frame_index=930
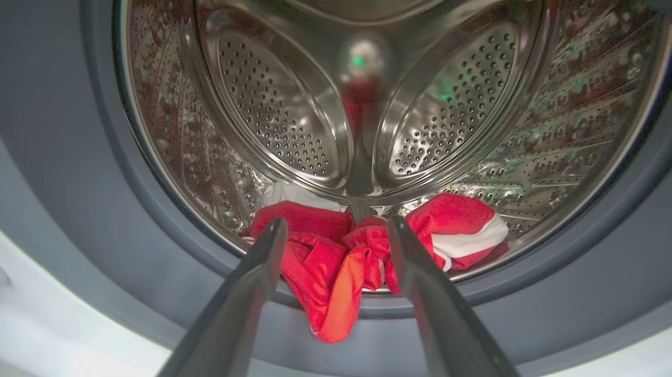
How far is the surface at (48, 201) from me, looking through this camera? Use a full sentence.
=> From the lens, the surface at (48, 201) is about 10.5 cm away.
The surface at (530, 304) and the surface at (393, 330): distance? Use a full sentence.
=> The estimated distance from the surface at (393, 330) to the surface at (530, 304) is 10.2 cm.
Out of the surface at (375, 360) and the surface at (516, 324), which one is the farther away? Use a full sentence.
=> Seen from the camera, of the surface at (375, 360) and the surface at (516, 324) the further one is the surface at (375, 360).
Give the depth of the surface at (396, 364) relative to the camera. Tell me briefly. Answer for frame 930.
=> The depth of the surface at (396, 364) is 19.2 cm.
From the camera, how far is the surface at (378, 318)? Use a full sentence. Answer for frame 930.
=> Measured from the camera, the surface at (378, 318) is 22.1 cm away.
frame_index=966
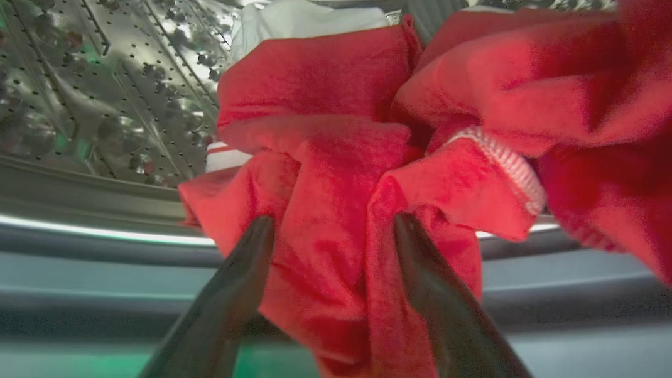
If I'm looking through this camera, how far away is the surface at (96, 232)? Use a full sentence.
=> The distance between the camera and the surface at (96, 232) comes out to 12.3 cm.
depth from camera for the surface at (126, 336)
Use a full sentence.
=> The distance between the camera and the surface at (126, 336) comes out to 11.5 cm.
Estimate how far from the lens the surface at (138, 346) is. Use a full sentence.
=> From the lens, the surface at (138, 346) is about 11.5 cm away.
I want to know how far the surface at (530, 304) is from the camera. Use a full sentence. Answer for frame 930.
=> The image puts the surface at (530, 304) at a depth of 15.9 cm.
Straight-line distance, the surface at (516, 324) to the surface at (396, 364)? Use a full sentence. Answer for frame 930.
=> Going straight from the surface at (516, 324) to the surface at (396, 364) covers 9.0 cm.
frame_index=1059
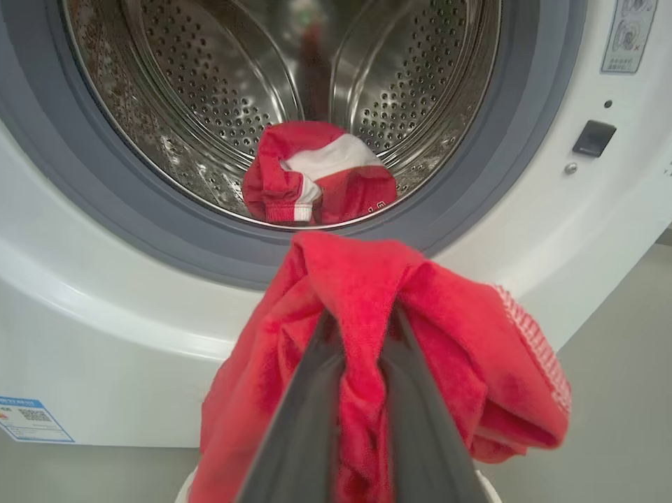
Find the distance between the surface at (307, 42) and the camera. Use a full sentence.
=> In this image, the depth of the surface at (307, 42) is roughly 47.8 cm.
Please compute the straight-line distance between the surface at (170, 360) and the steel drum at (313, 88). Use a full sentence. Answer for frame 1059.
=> The distance of the surface at (170, 360) from the steel drum at (313, 88) is about 41.1 cm.
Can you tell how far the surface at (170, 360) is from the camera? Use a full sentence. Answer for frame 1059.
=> The distance from the camera to the surface at (170, 360) is 31.0 cm.
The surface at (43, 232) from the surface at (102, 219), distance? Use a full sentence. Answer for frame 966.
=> Taking depth into account, the surface at (43, 232) and the surface at (102, 219) are 2.0 cm apart.
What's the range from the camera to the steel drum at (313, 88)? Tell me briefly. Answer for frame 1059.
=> The steel drum at (313, 88) sits 51.1 cm from the camera.
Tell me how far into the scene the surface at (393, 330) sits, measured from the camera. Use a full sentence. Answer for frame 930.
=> The image puts the surface at (393, 330) at a depth of 21.1 cm.
